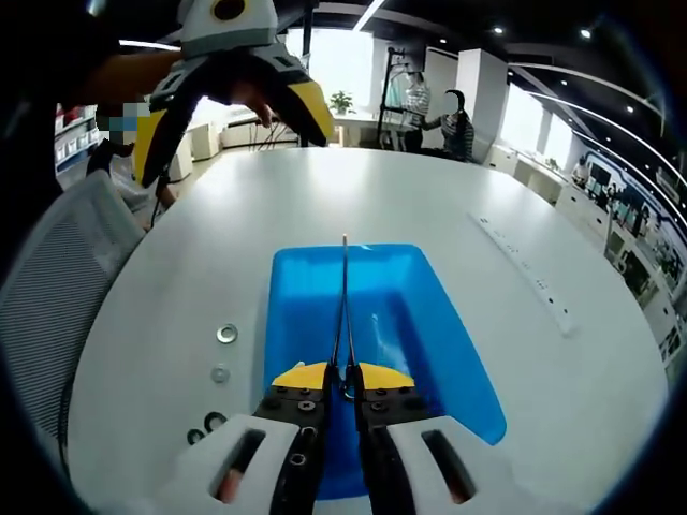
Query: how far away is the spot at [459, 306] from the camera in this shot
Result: The camera is 0.209 m from the spot at [459, 306].
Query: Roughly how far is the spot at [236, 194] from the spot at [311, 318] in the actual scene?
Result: Around 0.307 m.
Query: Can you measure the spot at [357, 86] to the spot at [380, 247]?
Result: They're about 3.978 m apart.
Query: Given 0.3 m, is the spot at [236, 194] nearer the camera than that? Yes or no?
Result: No
